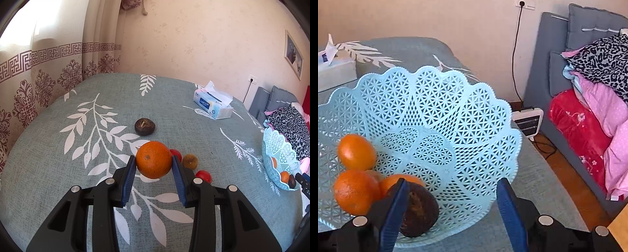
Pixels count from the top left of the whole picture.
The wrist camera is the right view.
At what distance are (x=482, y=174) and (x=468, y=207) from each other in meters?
0.041

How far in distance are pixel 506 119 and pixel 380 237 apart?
0.514 feet

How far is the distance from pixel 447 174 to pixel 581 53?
139.1cm

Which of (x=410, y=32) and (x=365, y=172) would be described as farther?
(x=410, y=32)

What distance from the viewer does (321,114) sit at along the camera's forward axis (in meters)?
0.172

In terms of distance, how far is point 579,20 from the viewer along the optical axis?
112.2 cm

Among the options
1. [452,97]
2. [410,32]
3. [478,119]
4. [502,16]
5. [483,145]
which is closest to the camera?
[483,145]

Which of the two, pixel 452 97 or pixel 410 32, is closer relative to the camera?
pixel 452 97

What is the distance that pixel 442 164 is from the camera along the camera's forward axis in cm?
20.5

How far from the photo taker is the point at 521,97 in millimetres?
1678

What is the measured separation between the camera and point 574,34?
1209 millimetres

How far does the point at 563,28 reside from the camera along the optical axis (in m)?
1.261

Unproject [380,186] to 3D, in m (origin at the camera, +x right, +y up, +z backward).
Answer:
(-0.071, -0.047, -0.136)

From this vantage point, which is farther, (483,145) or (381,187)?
(483,145)

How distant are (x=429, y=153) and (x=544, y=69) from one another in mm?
1385

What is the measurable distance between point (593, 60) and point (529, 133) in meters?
0.706

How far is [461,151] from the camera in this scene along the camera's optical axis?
0.218m

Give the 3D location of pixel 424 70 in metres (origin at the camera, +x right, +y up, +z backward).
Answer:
(-0.062, 0.073, -0.247)

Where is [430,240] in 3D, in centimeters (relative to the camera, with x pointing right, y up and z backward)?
(-2.3, -6.6, -9.9)

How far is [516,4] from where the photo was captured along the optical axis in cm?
116.2

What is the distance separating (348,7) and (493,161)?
1.155 meters

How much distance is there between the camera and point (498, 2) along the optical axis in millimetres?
1119

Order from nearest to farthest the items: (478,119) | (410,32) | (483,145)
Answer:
(483,145) → (478,119) → (410,32)
